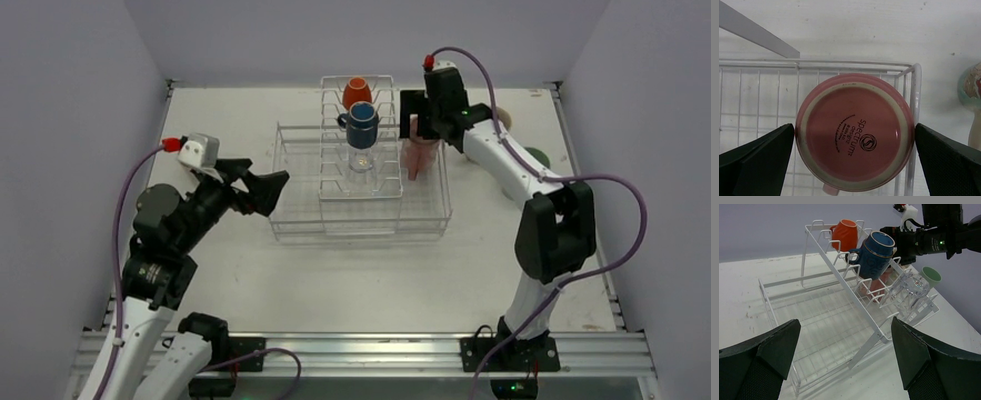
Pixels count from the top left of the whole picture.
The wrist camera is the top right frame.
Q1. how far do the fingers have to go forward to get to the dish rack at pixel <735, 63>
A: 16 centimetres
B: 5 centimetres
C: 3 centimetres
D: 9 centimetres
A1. A

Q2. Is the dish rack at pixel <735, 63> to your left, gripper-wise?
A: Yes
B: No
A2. A

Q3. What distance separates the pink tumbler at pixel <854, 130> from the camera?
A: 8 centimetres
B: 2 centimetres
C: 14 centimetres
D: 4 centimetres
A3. C

